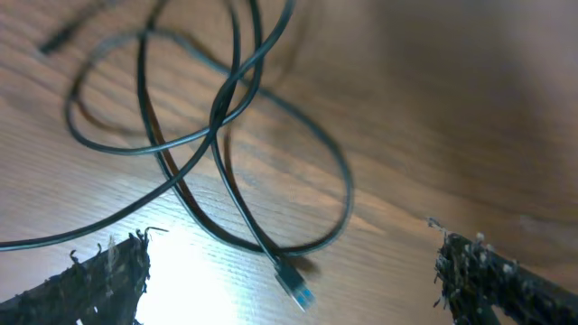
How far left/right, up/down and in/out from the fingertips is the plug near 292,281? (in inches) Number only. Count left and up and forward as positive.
[-0.2, -3.9, 3.4]
